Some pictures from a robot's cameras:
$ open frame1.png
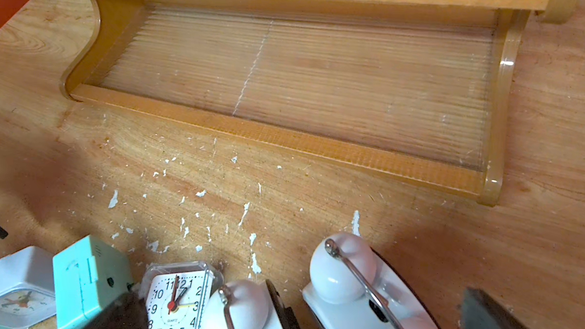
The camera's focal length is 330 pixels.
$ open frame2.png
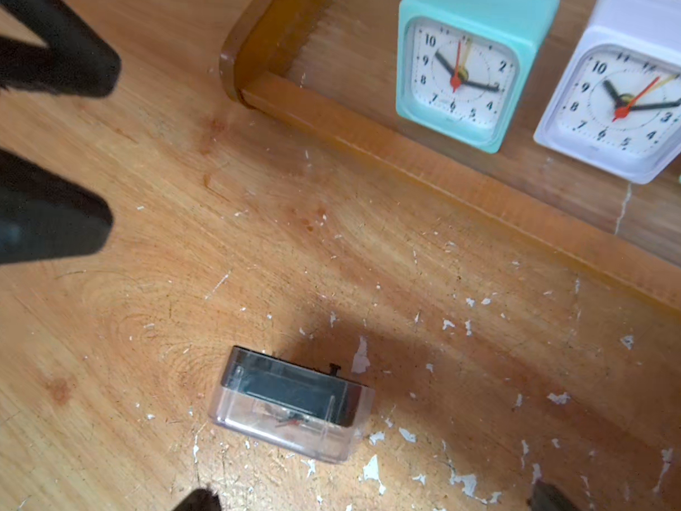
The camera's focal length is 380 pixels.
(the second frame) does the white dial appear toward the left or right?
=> Right
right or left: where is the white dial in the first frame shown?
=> Left
